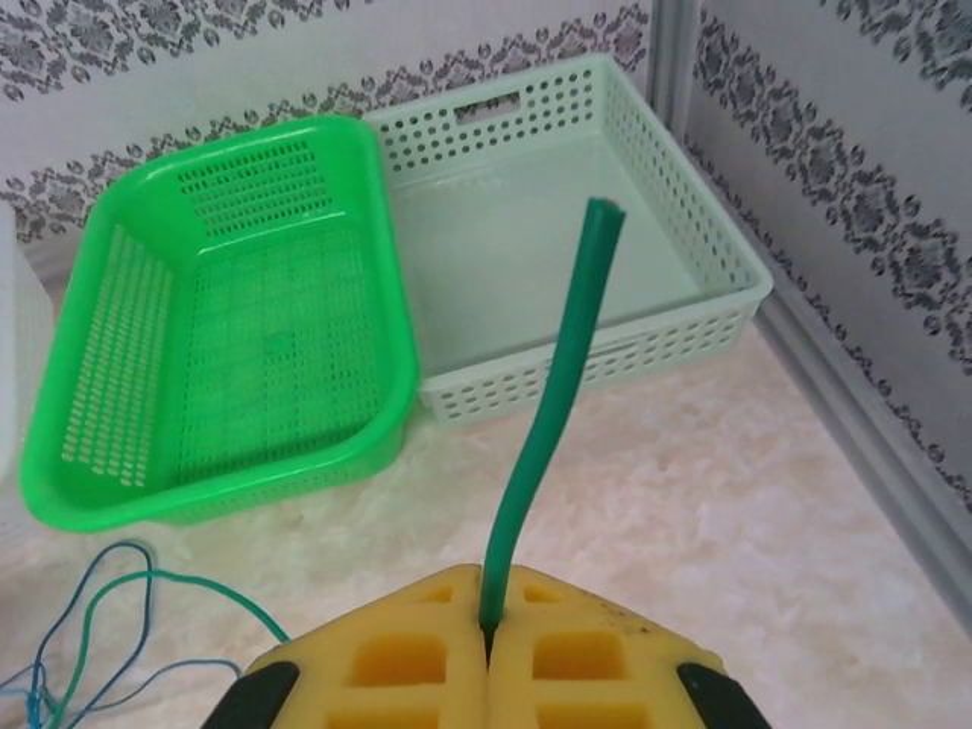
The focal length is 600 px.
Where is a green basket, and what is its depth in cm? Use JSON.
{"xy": [234, 365], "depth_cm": 52.5}
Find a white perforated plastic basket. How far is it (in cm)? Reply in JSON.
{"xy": [497, 163], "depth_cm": 63.2}
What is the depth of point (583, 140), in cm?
63.2
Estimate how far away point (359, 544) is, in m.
0.42
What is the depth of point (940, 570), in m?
0.36
